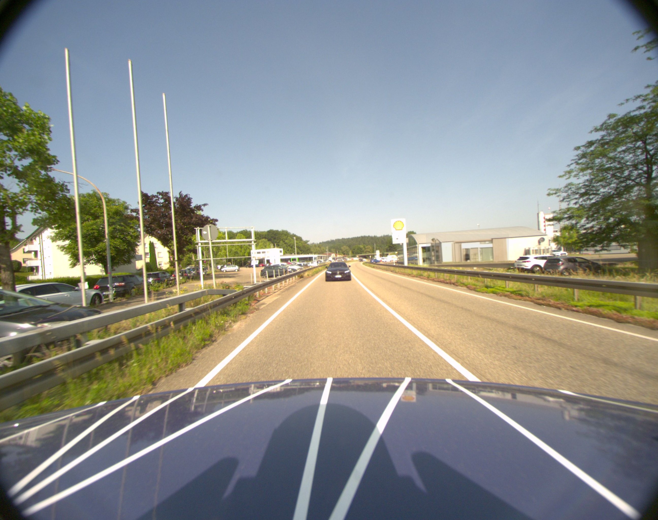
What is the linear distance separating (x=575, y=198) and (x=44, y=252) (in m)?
71.1

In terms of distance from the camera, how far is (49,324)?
4.38 meters

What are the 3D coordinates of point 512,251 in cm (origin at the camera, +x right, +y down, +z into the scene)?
(3129, -195, 3966)

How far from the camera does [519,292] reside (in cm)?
897

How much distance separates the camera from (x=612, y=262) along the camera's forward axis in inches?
999

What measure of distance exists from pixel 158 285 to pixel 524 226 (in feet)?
190

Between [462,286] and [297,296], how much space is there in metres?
8.37

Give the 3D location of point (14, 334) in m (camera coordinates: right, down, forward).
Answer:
(-5.41, 1.22, 3.96)

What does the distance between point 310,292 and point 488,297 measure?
26.3ft

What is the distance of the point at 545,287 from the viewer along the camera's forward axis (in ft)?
23.6

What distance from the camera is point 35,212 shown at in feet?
28.2

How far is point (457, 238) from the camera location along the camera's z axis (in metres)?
42.0

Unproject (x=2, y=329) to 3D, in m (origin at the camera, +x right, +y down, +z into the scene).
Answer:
(-5.54, 1.13, 3.91)

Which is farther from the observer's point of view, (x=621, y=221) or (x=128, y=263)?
(x=128, y=263)

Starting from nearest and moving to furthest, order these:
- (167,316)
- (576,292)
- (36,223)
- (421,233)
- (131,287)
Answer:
1. (167,316)
2. (576,292)
3. (36,223)
4. (131,287)
5. (421,233)

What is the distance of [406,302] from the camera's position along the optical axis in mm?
8762

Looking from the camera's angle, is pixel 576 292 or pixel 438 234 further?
pixel 438 234

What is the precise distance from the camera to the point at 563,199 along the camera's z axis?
20535mm

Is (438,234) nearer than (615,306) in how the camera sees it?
No

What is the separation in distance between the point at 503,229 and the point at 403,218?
24426mm

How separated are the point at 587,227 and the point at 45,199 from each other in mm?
34253

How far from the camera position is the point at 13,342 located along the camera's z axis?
3901mm

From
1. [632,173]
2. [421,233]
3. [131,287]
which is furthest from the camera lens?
[421,233]
